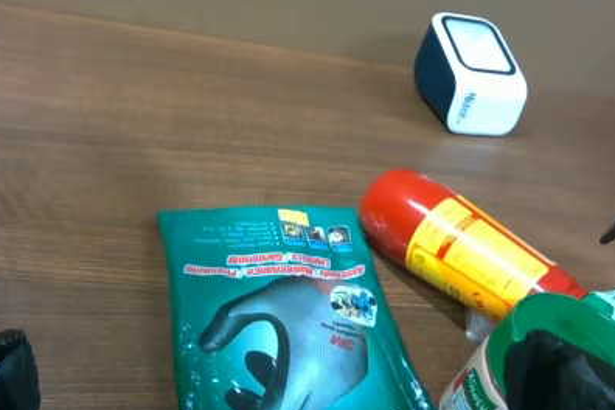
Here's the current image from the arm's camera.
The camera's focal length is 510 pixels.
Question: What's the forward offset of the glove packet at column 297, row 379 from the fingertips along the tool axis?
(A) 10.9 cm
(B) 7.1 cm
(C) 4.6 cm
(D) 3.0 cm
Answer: A

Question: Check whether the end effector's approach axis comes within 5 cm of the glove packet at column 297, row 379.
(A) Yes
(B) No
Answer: B

